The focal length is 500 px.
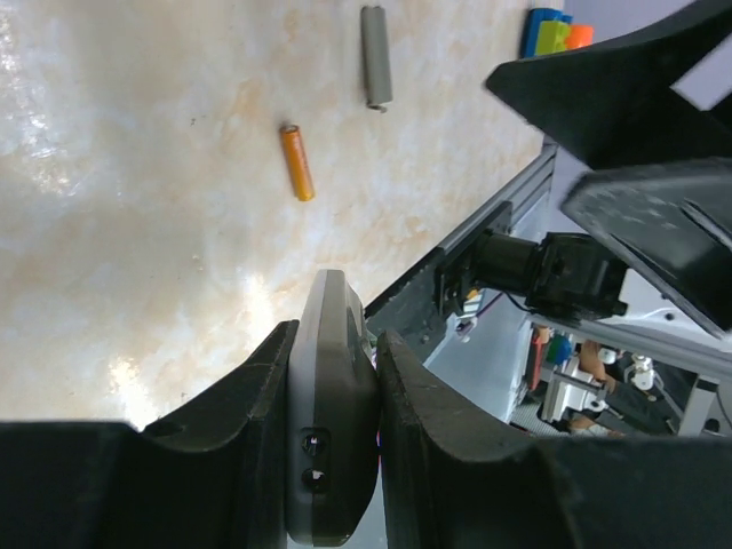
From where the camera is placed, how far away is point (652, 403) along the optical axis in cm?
130.0

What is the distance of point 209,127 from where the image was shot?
0.723ft

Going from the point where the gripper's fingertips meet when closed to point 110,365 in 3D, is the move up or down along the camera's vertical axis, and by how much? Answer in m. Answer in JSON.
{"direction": "down", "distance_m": 0.020}

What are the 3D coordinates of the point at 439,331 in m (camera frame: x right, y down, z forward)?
(0.078, 0.061, 0.536)

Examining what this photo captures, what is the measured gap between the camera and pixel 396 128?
1.186ft

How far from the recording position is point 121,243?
0.649 ft

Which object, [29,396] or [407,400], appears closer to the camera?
[407,400]

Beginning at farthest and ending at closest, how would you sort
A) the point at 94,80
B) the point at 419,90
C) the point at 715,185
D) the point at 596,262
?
the point at 596,262
the point at 419,90
the point at 94,80
the point at 715,185

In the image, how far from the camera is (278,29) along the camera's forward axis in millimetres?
240

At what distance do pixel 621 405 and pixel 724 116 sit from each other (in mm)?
1333

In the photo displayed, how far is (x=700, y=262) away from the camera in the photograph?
0.560 ft

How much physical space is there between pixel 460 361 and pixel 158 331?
1.588 ft

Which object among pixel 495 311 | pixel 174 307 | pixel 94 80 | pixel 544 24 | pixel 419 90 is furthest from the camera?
pixel 495 311

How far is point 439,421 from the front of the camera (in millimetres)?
80

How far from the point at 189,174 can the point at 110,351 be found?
0.085 meters

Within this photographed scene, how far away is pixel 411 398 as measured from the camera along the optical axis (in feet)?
0.298

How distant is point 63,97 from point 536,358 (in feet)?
3.392

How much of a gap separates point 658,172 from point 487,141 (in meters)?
0.395

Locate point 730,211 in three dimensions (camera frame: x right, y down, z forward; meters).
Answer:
(0.110, -0.019, 0.156)

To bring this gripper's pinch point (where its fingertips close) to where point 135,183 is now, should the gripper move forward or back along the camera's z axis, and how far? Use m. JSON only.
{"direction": "forward", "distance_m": 0.047}

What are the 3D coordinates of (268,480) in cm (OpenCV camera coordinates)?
(-1.6, 3.5, 8.2)

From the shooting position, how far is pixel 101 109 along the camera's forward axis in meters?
0.176

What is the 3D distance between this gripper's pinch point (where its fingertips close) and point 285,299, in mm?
160

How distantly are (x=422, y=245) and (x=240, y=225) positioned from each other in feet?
0.773

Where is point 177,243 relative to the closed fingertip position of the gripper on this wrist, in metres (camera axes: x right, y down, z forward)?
(-0.077, -0.034, 0.073)

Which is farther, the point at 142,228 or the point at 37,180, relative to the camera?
the point at 142,228

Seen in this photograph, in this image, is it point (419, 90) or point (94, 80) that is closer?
point (94, 80)
